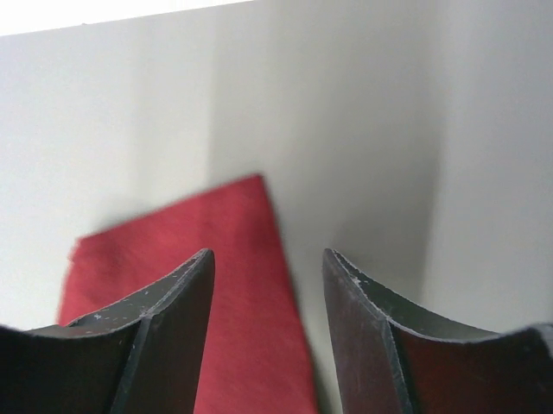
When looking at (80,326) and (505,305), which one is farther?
(505,305)

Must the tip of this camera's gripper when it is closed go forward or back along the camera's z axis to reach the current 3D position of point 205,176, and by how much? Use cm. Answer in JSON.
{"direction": "forward", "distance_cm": 2.5}

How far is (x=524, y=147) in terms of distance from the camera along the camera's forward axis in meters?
0.123

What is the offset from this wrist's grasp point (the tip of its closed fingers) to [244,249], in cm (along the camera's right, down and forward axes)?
(-1.1, -0.1, 1.4)

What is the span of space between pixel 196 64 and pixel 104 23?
7.1 centimetres

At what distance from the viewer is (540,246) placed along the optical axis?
123 mm

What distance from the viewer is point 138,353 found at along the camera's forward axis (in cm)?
6.5

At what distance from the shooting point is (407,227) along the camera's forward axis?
140 millimetres

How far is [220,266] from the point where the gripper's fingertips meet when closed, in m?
0.032

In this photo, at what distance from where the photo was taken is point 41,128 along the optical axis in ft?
0.718

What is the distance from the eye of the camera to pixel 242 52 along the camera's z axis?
0.165 metres

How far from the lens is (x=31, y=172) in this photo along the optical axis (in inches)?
8.82

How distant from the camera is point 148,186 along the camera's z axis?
18.8 centimetres

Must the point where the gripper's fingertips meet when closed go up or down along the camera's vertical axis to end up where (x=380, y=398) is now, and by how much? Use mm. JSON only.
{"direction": "down", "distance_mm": 20}

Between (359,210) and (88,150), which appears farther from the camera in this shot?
(88,150)

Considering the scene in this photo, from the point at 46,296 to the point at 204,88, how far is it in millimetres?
176

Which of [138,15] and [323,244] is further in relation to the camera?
[138,15]

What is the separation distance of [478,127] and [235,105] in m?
0.106

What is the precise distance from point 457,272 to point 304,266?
0.063 m

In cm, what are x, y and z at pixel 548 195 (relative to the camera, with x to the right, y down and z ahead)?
(9.8, -0.5, 12.1)

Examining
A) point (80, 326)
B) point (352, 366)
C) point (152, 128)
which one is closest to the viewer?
point (80, 326)

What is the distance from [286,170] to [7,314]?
23.4cm

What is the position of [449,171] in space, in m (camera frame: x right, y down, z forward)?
(0.068, -0.015, 0.133)

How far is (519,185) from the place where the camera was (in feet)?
0.407

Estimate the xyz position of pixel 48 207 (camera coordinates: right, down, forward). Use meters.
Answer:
(-0.149, -0.002, 0.219)

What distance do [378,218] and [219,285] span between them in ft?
0.276

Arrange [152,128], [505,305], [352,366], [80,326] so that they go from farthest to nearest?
[152,128], [505,305], [352,366], [80,326]
